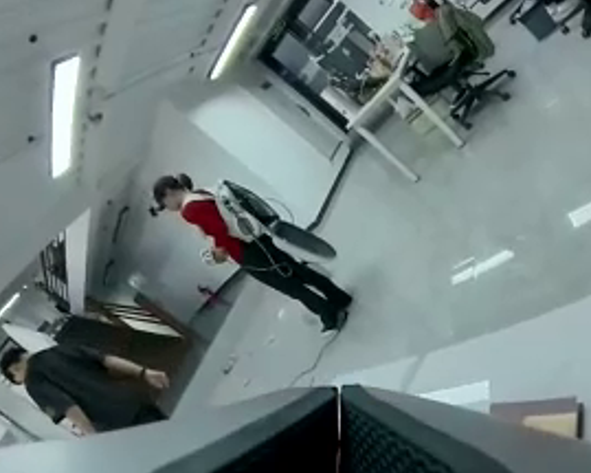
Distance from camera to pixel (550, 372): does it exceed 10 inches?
Yep

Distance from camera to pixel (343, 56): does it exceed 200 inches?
Nope

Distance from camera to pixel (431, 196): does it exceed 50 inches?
Yep

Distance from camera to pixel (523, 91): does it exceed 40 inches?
Yep

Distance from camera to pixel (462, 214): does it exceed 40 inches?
Yep

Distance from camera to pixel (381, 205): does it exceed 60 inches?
Yep

